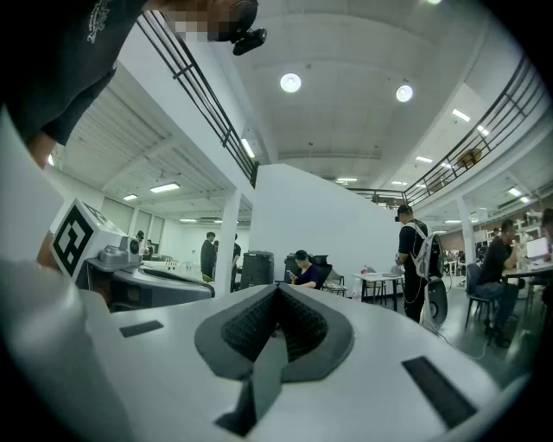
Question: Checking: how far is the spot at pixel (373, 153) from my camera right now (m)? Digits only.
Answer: 5.15

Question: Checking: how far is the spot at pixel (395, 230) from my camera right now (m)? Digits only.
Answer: 2.73

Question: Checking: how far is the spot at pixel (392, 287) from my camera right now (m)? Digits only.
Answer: 2.31

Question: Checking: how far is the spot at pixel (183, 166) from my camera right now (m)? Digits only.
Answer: 2.23

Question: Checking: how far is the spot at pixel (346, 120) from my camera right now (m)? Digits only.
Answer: 3.97

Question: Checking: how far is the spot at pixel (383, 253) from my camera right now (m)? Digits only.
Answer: 2.62

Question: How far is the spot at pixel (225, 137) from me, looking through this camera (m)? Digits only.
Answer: 2.32

